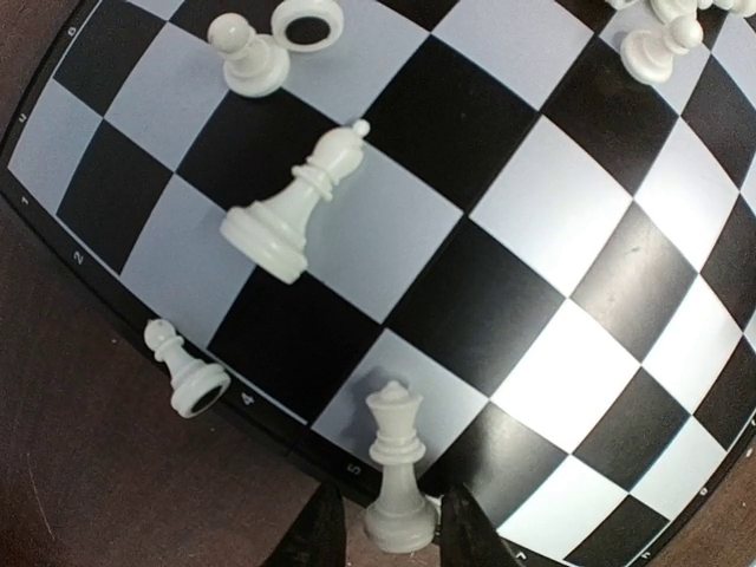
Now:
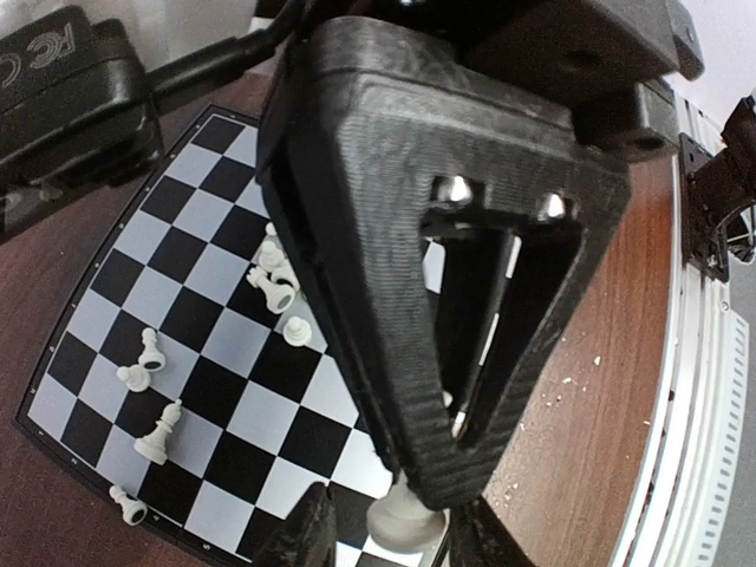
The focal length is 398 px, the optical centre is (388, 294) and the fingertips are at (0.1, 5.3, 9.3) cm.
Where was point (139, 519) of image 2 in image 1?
[208, 403]
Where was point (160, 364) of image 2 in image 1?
[327, 31]
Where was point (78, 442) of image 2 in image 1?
[91, 215]
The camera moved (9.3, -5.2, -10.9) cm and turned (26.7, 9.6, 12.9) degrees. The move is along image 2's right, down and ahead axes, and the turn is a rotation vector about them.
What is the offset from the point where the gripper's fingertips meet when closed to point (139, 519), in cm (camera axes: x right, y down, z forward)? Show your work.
Same point in image 1: (208, 403)
Lens distortion: too large to triangulate
Estimated depth ~ 16.8 cm
Right of the camera ~ -13.9 cm
Down from the camera ~ 12.5 cm
From the fingertips = (right, down, depth) - fingertips = (-13.9, 12.5, 16.8) - (0.1, 5.3, 9.3) = (-14.0, 7.2, 7.5) cm
Between the fingers? no
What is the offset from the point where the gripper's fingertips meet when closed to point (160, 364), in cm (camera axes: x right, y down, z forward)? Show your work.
Same point in image 1: (327, 31)
Lens distortion: too large to triangulate
Estimated depth ~ 19.7 cm
Right of the camera ~ -12.9 cm
Down from the camera ~ 3.9 cm
From the fingertips = (right, down, depth) - fingertips = (-12.9, 3.9, 19.7) - (0.1, 5.3, 9.3) = (-13.0, -1.4, 10.4) cm
Between the fingers? no
